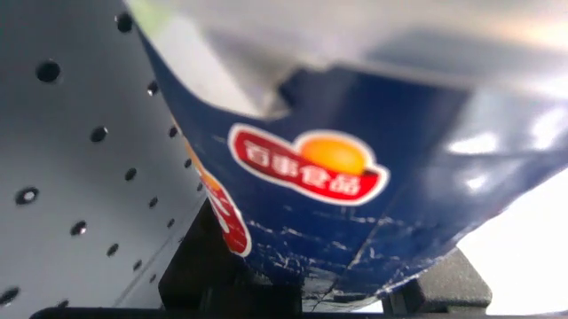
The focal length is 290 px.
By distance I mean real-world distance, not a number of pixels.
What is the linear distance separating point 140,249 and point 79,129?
7.3 cm

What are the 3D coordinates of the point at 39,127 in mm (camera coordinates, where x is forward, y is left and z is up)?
(74, 62, 9)

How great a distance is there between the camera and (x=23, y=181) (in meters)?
0.08

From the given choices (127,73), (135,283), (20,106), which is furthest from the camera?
(135,283)

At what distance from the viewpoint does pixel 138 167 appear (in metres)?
0.11

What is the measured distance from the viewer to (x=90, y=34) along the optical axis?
0.08 metres

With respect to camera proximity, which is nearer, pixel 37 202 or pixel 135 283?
pixel 37 202

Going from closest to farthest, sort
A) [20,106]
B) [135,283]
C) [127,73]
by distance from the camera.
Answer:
1. [20,106]
2. [127,73]
3. [135,283]

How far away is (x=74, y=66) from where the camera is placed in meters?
0.07

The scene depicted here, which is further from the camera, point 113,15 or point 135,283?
point 135,283

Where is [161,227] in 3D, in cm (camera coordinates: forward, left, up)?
(14.4, 6.1, -3.2)

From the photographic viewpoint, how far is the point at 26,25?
6.3 cm

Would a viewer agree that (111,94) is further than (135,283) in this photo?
No

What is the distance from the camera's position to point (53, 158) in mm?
80

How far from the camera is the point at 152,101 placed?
104mm

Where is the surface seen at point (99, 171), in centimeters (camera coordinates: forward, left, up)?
(9.7, 6.1, -0.3)

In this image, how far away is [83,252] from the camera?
106mm

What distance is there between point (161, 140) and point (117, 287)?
7.3 centimetres

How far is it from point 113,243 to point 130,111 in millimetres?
57

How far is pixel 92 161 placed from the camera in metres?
0.09

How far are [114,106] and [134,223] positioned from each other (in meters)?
0.06

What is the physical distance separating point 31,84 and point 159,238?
9.8 cm
